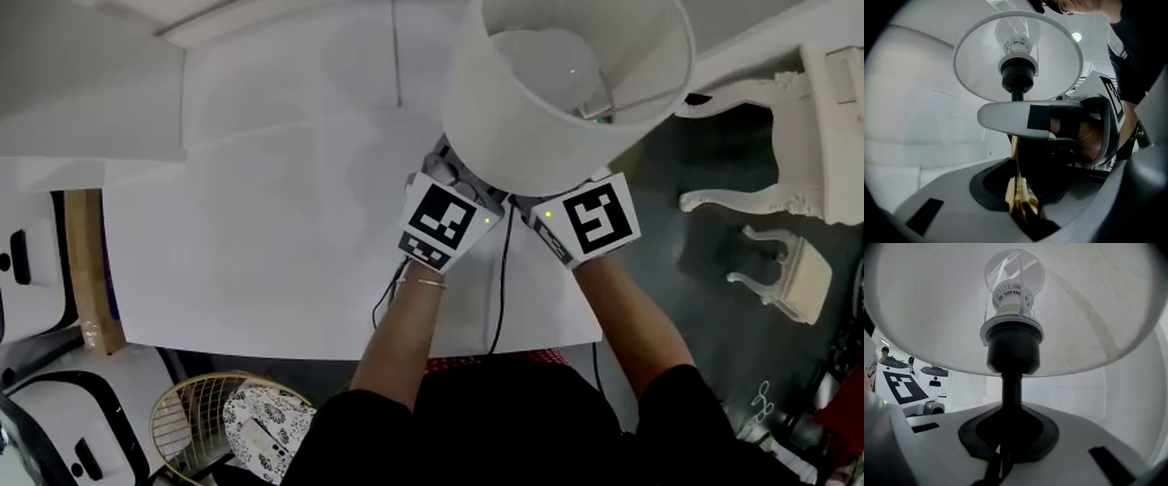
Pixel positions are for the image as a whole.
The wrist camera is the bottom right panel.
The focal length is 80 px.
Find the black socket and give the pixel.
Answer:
[1013,346]

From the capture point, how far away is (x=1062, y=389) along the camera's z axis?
285 mm

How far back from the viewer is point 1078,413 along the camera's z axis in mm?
225

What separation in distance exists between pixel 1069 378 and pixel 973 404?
599mm

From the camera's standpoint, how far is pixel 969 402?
49.9cm

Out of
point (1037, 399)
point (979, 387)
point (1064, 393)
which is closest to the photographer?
point (1064, 393)

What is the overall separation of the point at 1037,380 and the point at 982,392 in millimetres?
436

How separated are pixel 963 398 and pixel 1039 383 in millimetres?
488

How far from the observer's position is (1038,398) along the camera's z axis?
0.34 m

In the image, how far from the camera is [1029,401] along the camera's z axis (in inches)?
14.04

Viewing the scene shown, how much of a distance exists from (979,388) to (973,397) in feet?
0.24

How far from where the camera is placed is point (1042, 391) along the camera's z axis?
332 millimetres

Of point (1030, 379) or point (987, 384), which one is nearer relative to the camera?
point (1030, 379)

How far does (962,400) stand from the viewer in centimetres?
46.7

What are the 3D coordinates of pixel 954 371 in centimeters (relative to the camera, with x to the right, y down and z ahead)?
(-38.6, 4.6, 44.6)

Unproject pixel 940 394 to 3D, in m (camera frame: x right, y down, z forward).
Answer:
(-1.082, 0.451, 0.884)

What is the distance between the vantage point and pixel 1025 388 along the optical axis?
38.5cm
